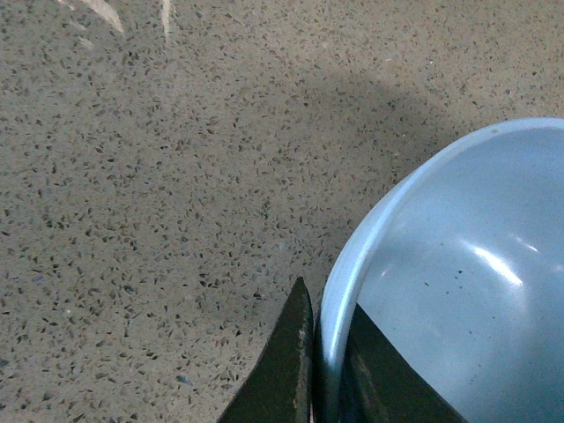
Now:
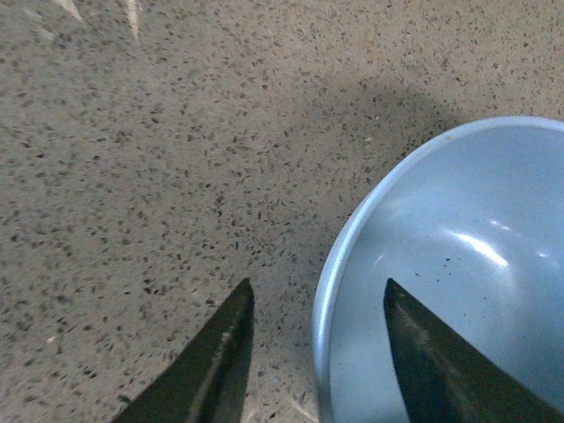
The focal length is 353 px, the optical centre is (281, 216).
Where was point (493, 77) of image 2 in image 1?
[505, 102]
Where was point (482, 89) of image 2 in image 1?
[495, 112]
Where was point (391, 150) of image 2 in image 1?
[415, 164]
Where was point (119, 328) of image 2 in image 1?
[178, 316]
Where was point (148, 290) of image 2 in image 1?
[203, 283]
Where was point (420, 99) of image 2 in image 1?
[441, 119]
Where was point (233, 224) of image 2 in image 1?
[278, 226]
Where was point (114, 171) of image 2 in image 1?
[174, 175]
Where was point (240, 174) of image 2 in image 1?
[284, 181]
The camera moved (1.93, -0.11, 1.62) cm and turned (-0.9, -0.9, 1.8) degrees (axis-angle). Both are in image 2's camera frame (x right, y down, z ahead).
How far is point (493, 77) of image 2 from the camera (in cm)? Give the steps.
In image 1: (505, 102)
Lens distortion: small
With the camera's turn undone = (505, 102) rotated by (0.9, 0.9, -1.8) degrees = (510, 87)
Disparity in x = 510 - 493 = 17 px
Pixels from centre = 510 - 281 = 229 px
Depth = (focal length · move right - pixels from centre · move ahead) / disparity = (353 · 1.93 - 229 · 1.62) / 17 = (681.29 - 370.98) / 17 = 310.31 / 17 = 18.3 cm
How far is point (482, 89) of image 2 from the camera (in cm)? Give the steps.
In image 1: (495, 112)
Lens distortion: small
With the camera's turn undone = (495, 112) rotated by (0.9, 0.9, -1.8) degrees = (500, 98)
Disparity in x = 500 - 482 = 18 px
Pixels from centre = 500 - 281 = 219 px
Depth = (focal length · move right - pixels from centre · move ahead) / disparity = (353 · 1.93 - 219 · 1.62) / 18 = (681.29 - 354.78) / 18 = 326.51 / 18 = 18.1 cm
